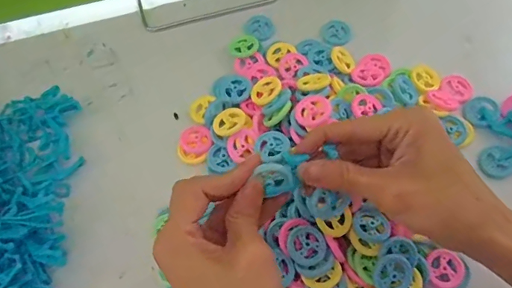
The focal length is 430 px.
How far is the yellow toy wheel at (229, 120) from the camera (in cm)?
37.4
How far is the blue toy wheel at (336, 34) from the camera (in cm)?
44.0
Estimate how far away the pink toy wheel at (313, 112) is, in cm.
35.1
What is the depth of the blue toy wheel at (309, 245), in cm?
32.3
